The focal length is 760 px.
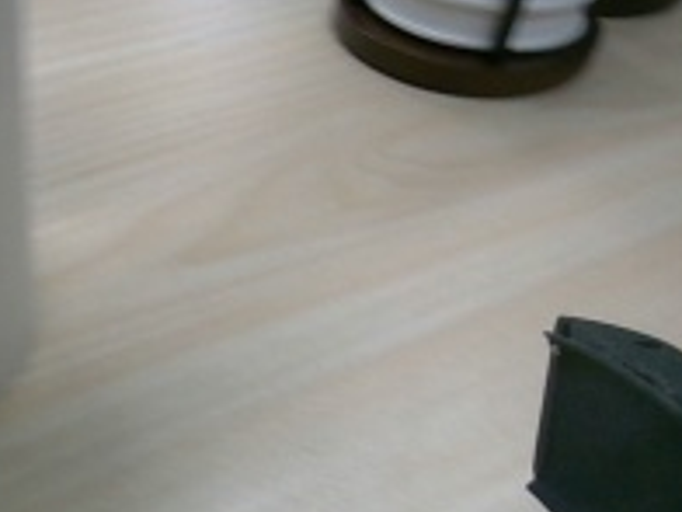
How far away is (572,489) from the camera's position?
0.093 m

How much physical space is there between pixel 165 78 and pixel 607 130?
0.536ft

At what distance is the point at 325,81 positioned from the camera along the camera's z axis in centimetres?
30.0

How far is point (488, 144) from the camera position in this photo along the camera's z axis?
0.283 m

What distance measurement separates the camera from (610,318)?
0.225 metres

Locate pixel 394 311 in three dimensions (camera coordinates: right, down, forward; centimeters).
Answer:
(1.4, 1.5, 21.4)

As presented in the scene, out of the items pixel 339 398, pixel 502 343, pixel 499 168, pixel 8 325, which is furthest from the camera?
pixel 499 168

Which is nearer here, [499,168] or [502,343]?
[502,343]

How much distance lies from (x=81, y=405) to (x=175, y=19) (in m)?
0.205

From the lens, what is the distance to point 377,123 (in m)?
0.283

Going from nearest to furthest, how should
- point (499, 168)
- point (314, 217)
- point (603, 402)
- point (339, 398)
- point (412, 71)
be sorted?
point (603, 402) → point (339, 398) → point (314, 217) → point (499, 168) → point (412, 71)

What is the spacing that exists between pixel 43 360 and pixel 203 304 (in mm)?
46

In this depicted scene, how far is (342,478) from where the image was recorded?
0.171 m

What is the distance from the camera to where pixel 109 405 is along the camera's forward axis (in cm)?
17.4

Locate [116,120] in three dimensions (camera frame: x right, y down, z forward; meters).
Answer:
(-0.080, -0.049, 0.263)

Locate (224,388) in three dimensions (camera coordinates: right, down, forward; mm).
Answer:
(-29, 33, 185)

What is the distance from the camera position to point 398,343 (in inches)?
8.09

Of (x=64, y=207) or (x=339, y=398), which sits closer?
(x=339, y=398)

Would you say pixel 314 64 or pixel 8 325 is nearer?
pixel 8 325

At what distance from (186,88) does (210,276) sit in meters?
0.102

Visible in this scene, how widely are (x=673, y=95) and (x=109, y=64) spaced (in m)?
0.219

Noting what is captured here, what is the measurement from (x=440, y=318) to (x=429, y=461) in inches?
1.85

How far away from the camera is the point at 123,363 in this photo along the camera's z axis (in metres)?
0.184
